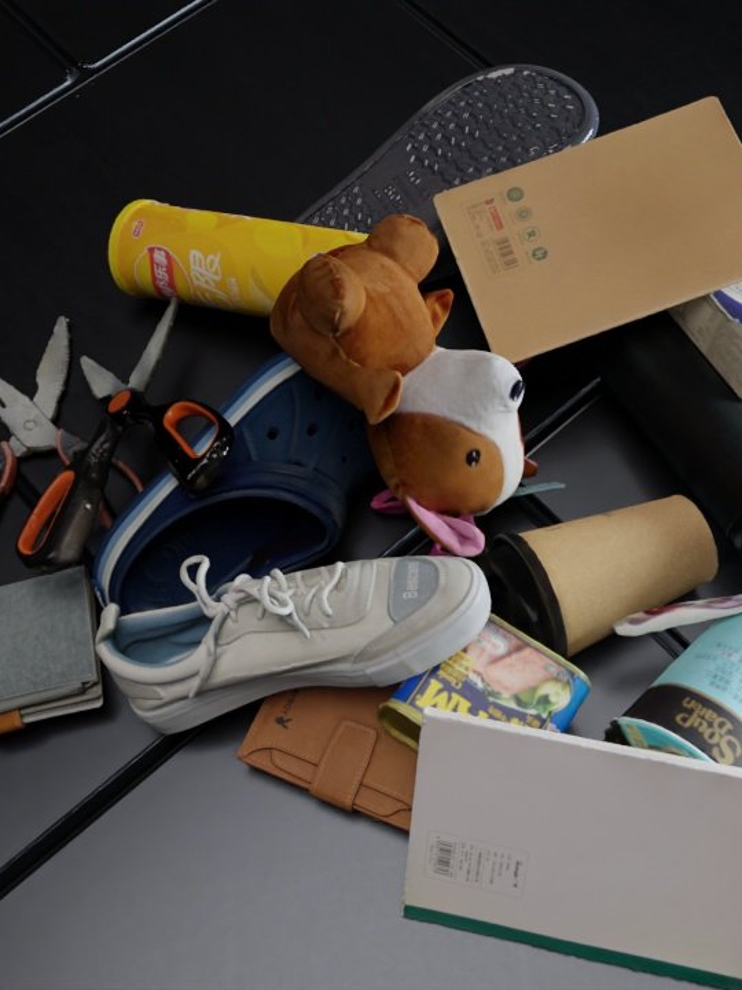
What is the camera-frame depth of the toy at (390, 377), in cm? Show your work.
Edges: (312, 257), (483, 549)
Actual span parallel to the image plane ≈ 20.6 cm
Span in the image = √((483 − 312)² + (549 − 257)²) = 338 px
Focal length ≈ 1260 px
Depth = focal length × actual span ÷ span in the image = 1260 × 20.6 ÷ 338 = 76.8 cm
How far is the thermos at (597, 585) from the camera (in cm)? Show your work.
Edges: (492, 605), (718, 554)
Actual span parallel to the image plane ≈ 14.7 cm
Span in the image = √((718 − 492)² + (605 − 554)²) = 232 px
Depth = focal length × actual span ÷ span in the image = 1260 × 14.7 ÷ 232 = 79.8 cm
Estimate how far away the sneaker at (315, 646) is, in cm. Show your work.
Edges: (101, 663), (485, 579)
Actual span parallel to the image plane ≈ 23.3 cm
Span in the image = √((485 − 101)² + (663 − 579)²) = 393 px
Depth = focal length × actual span ÷ span in the image = 1260 × 23.3 ÷ 393 = 74.7 cm
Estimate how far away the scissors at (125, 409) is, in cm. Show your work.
Edges: (17, 551), (229, 424)
Actual span parallel to the image plane ≈ 16.0 cm
Span in the image = √((229 − 17)² + (551 − 424)²) = 247 px
Depth = focal length × actual span ÷ span in the image = 1260 × 16.0 ÷ 247 = 81.6 cm
